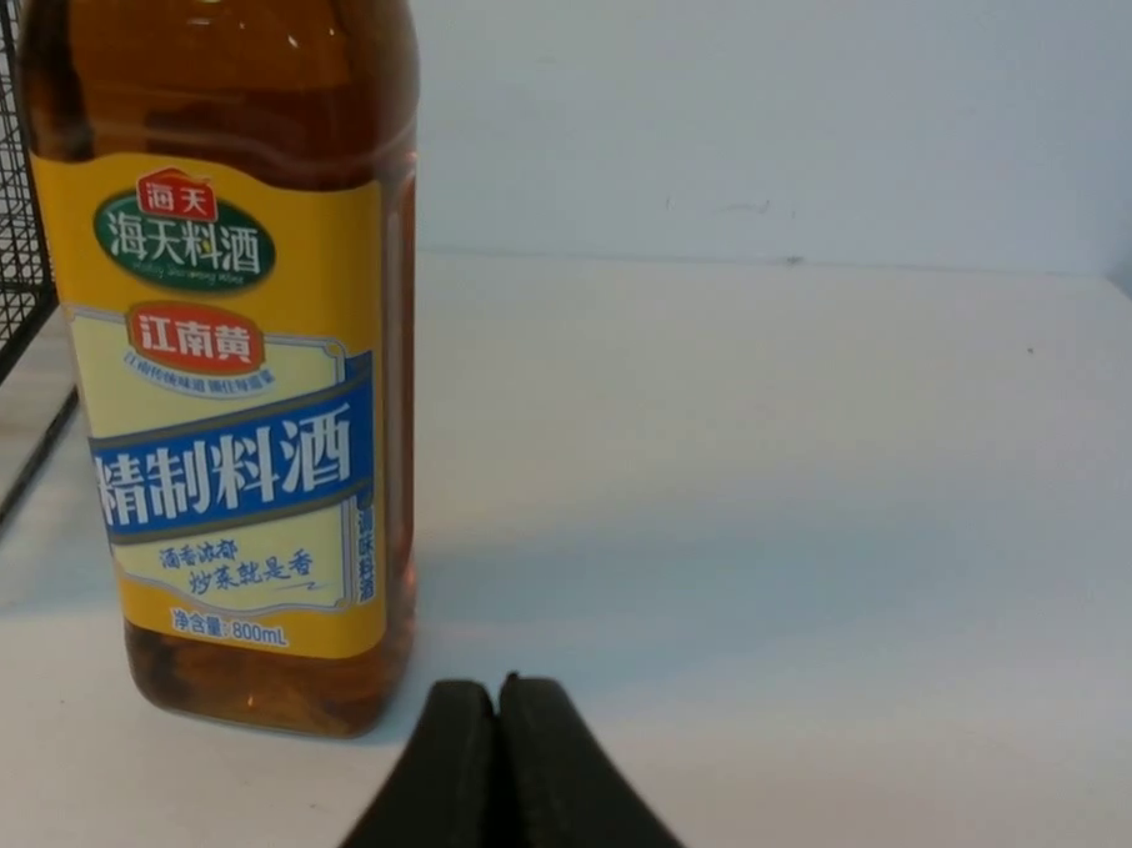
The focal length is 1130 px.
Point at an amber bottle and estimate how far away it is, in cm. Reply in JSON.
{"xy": [216, 110], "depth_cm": 21.5}
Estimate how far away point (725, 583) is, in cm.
38.7
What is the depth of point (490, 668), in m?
0.351
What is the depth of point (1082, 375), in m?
0.513
